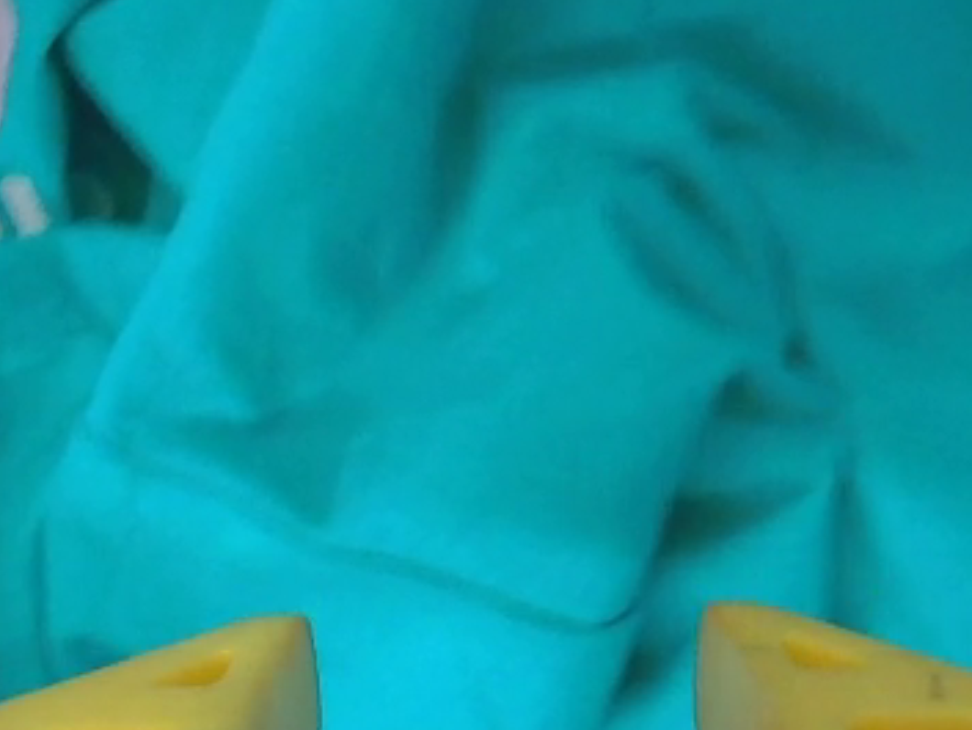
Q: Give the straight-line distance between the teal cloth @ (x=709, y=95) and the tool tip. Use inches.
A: 3.7
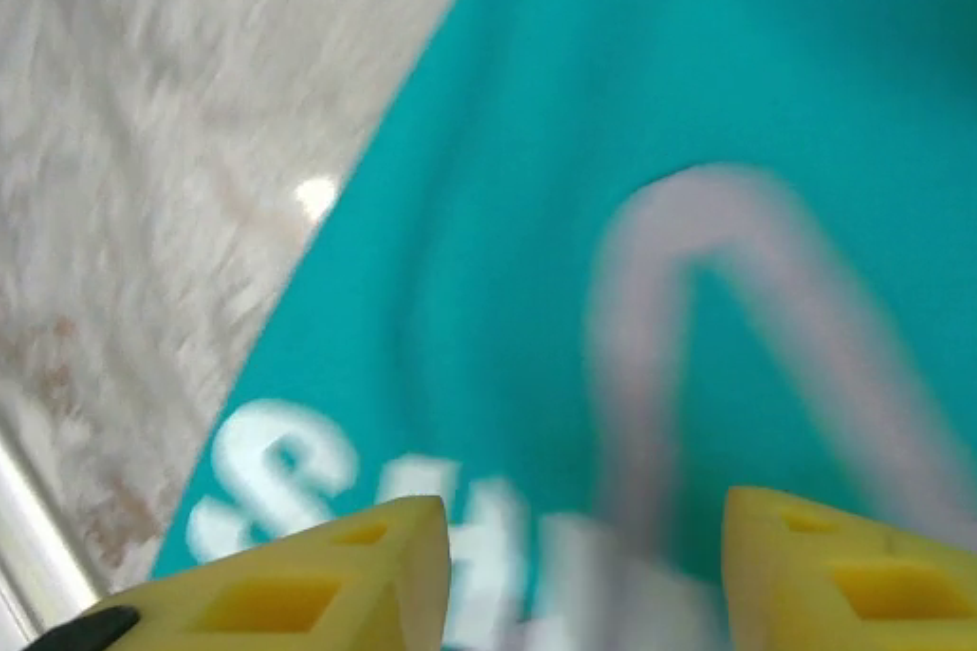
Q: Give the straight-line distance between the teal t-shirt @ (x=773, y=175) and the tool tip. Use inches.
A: 2.7
